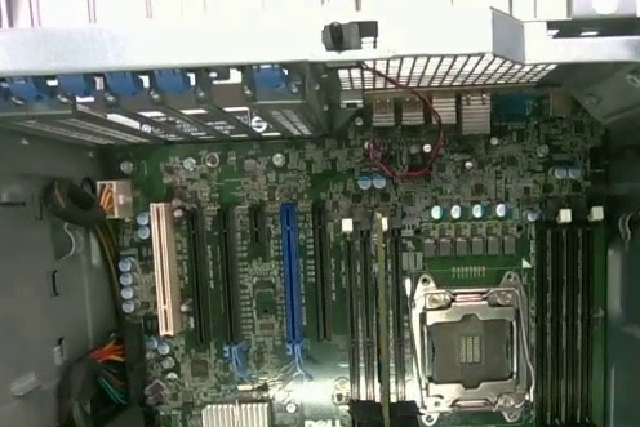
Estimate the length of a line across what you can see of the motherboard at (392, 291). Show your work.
True span ≈ 31.8 cm
Endpoints: (123, 297), (604, 287)
Span in the image = √((604 - 123)² + (297 - 287)²) = 481 px
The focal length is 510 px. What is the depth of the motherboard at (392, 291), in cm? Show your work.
Distance from the camera = focal length · true span / span in the image = 510 · 31.8 / 481 = 33.7 cm
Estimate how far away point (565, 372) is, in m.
0.340
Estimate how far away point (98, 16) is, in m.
0.340
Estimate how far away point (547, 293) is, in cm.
33.6
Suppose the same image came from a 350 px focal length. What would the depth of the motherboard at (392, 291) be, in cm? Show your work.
Distance from the camera = focal length · true span / span in the image = 350 · 31.8 / 481 = 23.1 cm
